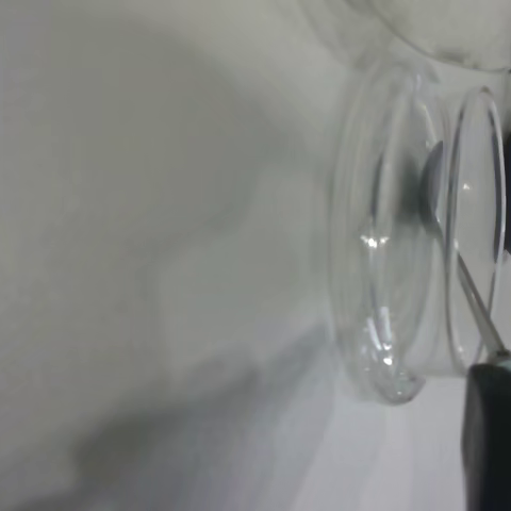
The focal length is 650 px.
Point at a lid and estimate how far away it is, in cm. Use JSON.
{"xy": [385, 261], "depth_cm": 19.6}
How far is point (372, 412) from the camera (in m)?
0.200
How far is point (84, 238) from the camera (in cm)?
8.7
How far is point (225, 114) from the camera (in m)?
0.116
